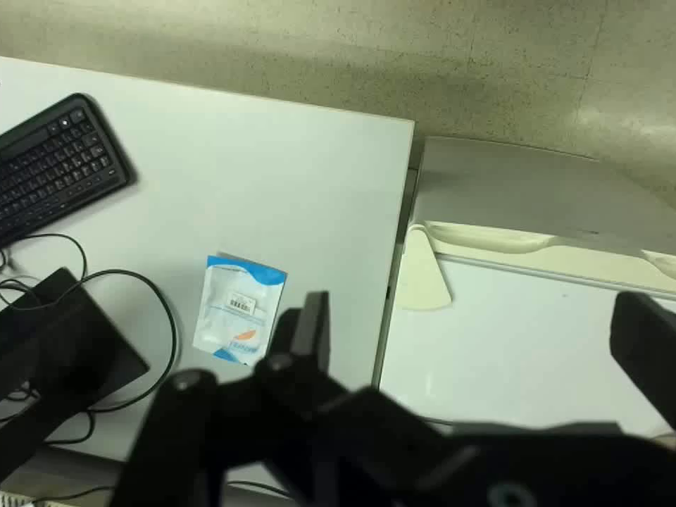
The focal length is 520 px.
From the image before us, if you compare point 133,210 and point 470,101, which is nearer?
point 133,210

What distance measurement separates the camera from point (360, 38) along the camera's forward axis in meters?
1.476

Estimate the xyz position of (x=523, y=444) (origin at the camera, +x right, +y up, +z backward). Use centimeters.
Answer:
(3.4, -3.5, -9.2)

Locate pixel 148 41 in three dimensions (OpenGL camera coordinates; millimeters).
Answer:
(-568, 640, -1612)

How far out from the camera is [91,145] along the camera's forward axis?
834 mm

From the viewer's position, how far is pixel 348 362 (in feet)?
2.988

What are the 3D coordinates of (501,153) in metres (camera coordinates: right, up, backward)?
(0.422, 0.257, -1.306)

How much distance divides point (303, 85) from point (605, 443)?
1564mm

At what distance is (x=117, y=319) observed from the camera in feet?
3.257

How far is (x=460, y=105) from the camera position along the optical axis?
4.849 feet

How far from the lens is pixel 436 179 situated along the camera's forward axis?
35.56 inches

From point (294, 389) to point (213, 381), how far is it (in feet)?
0.054

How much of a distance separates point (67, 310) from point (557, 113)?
1300 mm

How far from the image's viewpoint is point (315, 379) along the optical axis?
11.0 centimetres

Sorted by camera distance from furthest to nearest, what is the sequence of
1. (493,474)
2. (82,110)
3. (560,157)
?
(560,157) > (82,110) > (493,474)

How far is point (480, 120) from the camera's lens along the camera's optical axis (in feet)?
4.848

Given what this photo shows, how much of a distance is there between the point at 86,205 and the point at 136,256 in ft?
0.380

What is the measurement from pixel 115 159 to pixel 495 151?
2.972ft

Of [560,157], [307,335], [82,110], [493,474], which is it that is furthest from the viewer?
[560,157]

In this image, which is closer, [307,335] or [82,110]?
[307,335]

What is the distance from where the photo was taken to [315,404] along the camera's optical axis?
101mm

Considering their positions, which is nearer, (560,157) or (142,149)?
(142,149)

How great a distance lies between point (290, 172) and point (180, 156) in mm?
182
